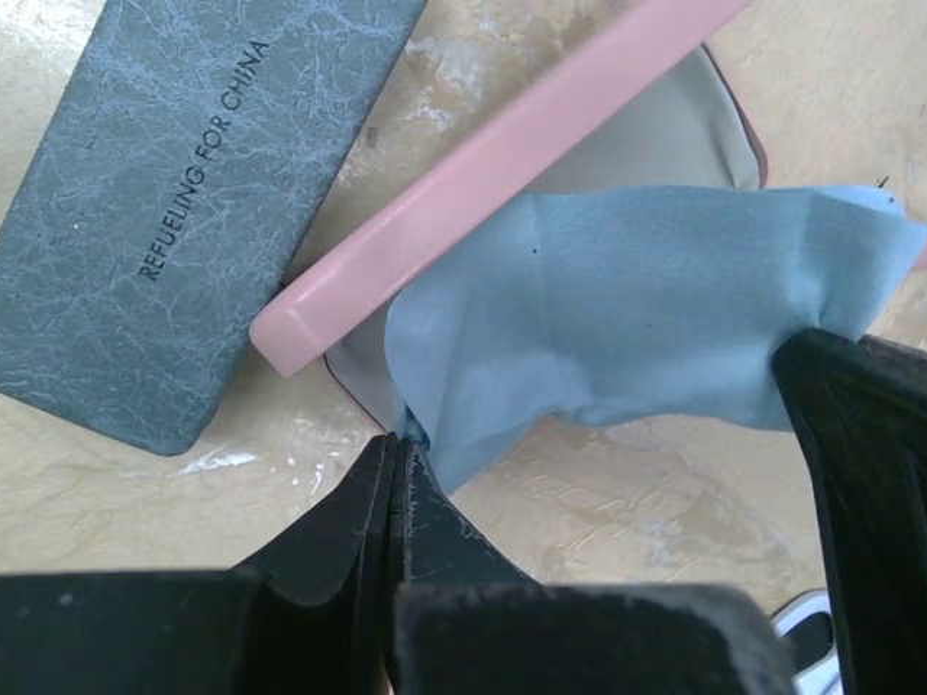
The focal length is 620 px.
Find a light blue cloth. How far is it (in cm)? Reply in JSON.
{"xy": [610, 310], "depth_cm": 14.4}
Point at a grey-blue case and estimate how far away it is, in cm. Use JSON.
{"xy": [217, 102], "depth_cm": 15.5}
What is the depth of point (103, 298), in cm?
15.9
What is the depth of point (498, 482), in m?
0.237
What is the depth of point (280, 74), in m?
0.157
